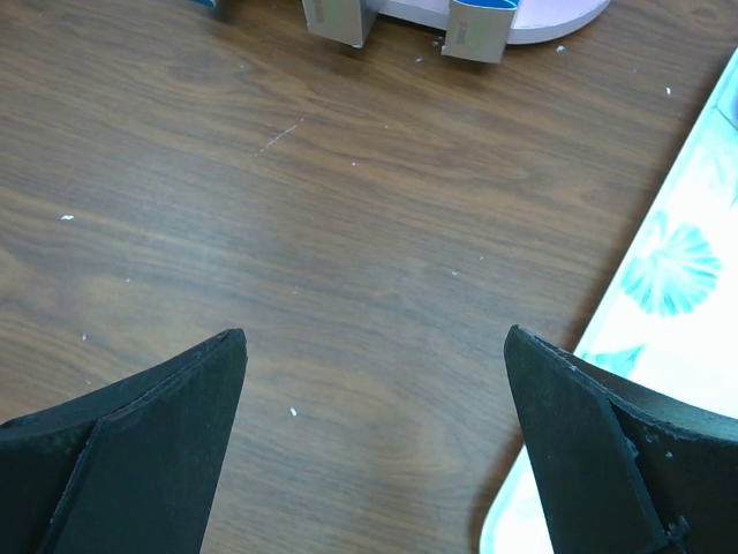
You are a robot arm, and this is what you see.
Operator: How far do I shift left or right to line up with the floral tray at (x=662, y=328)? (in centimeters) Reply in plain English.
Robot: For the fingers to line up with the floral tray at (x=662, y=328), the hand should shift 18.5 cm to the right.
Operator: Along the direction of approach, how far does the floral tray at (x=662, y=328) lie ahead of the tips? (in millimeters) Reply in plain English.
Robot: Ignoring sideways offset, the floral tray at (x=662, y=328) is ahead of the fingertips along the gripper's pointing direction by 82 mm.
